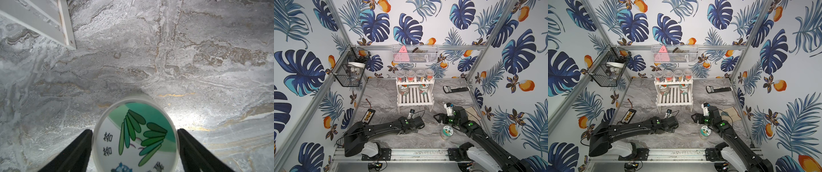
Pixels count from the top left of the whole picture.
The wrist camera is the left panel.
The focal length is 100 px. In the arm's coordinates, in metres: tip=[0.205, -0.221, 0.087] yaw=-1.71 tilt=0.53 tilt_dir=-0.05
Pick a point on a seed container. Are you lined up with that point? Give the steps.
Seed container: pixel (135, 138)
Spot straight below the gripper: (135, 135)
Error right in the picture ≈ 0.001 m
Error up in the picture ≈ 0.000 m
Picture right, in the arm's axes = (cos(yaw), sin(yaw)) = (cos(-1.71), sin(-1.71)) = (-0.139, -0.990)
Picture up, in the arm's axes = (-sin(yaw), cos(yaw)) = (0.990, -0.139)
Move = error right × picture right + error up × picture up = 0.001 × (-0.139, -0.990) + 0.000 × (0.990, -0.139) = (0.000, -0.001) m
Target = tip + move = (0.205, -0.221) + (0.000, -0.001) = (0.205, -0.222) m
Distance to move = √(0.000² + (-0.001)²) = 0.001 m
Lined up (within 0.02 m)? 0.001 < 0.02, so yes
